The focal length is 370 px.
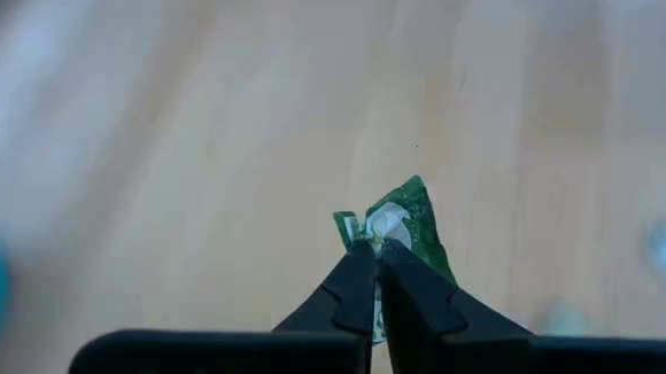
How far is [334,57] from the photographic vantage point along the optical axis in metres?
0.277

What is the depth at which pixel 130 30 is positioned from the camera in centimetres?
31.7

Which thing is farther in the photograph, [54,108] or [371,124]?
[54,108]

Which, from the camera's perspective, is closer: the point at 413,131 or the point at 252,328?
the point at 252,328

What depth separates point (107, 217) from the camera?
9.48 inches

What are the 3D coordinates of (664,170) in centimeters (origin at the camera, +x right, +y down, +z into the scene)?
(19.1, -1.0, 21.4)

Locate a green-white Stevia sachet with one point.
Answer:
(402, 225)

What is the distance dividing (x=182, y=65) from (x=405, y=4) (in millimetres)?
183

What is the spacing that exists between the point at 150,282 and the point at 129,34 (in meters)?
0.220

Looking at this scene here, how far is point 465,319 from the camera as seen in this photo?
0.203ft

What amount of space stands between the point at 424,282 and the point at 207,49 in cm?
28.2

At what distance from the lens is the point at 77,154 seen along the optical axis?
266 mm

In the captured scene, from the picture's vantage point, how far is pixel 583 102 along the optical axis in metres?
0.238

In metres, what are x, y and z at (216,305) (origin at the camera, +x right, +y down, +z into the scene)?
(-0.066, 0.067, 0.209)

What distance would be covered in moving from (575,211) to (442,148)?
3.24 inches

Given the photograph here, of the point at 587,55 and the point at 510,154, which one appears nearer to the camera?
the point at 510,154

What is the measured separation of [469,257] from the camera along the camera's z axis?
20.5 cm

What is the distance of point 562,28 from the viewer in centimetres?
26.5
